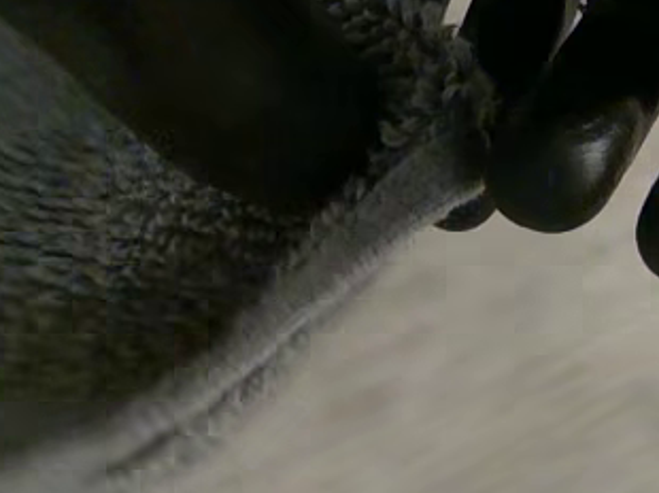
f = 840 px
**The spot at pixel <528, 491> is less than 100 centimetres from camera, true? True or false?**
True.

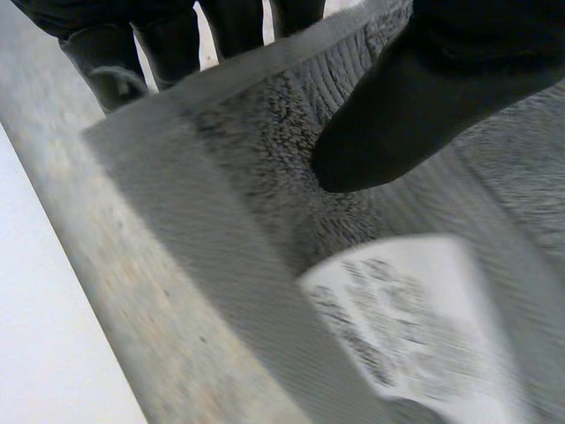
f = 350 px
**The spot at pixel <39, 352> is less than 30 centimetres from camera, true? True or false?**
False.

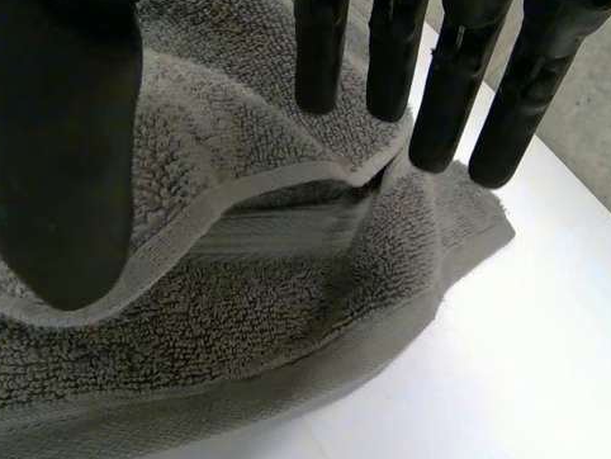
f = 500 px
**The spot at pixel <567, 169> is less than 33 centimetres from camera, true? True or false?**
False.

